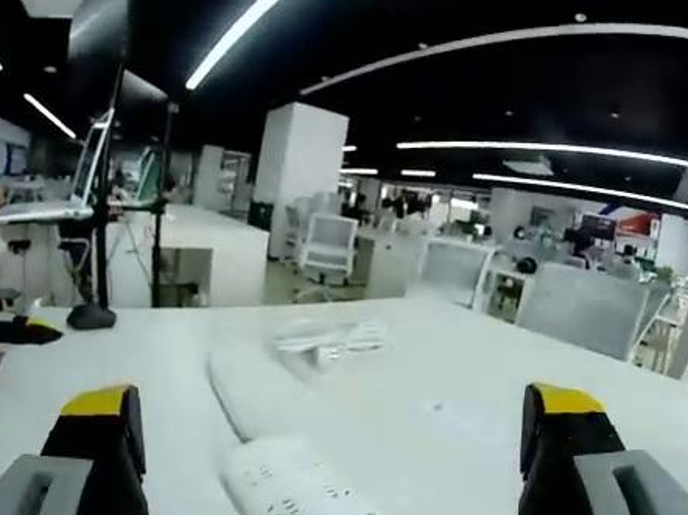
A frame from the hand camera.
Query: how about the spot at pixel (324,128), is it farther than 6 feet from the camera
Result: yes
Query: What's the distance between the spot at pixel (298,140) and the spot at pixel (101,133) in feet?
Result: 12.1
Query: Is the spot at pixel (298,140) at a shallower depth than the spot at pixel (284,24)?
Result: no
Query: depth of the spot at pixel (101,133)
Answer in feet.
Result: 1.9
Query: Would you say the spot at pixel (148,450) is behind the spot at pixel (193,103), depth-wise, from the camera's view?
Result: no
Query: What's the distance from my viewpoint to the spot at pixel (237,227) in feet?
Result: 7.5
